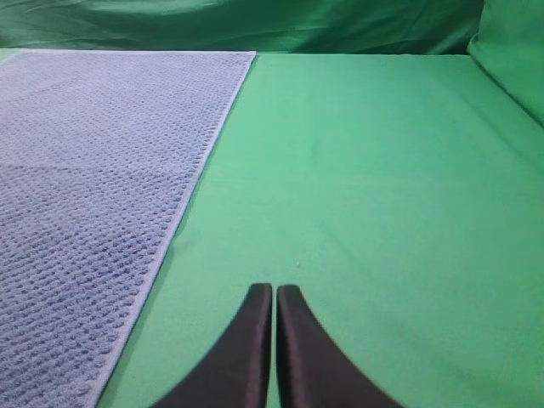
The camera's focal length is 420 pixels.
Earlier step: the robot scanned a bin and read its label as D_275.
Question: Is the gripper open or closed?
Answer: The gripper looks almost fully closed, with only a thin gap between its two dark fingers.

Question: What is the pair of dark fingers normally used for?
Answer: Gripping and holding objects

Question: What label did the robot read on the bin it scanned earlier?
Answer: The label on the bin was D_275.

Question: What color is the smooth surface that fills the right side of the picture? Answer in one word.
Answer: Green

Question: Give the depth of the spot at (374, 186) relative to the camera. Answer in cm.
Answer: around 38.1 cm

